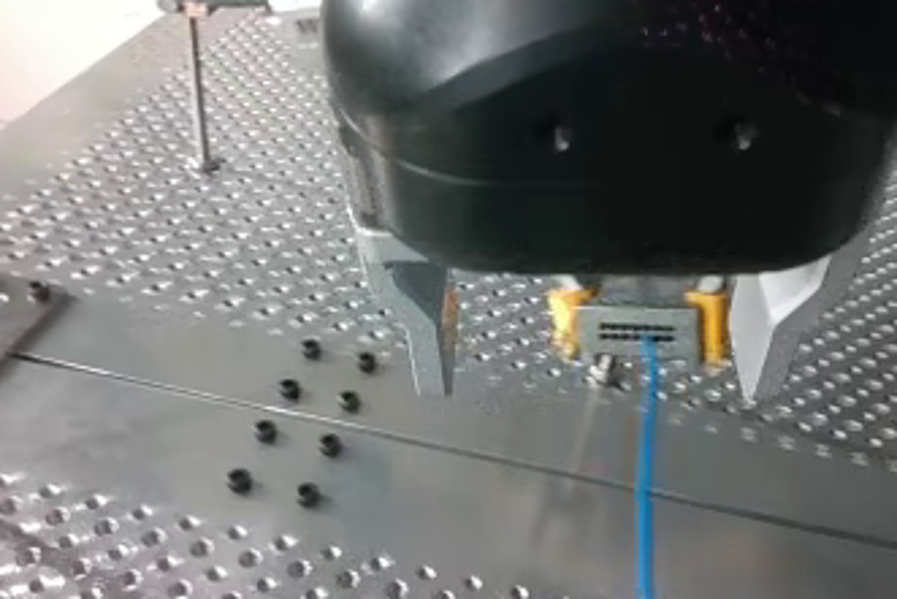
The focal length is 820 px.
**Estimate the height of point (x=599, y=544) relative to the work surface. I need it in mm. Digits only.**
0

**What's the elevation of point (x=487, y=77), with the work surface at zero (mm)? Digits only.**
275

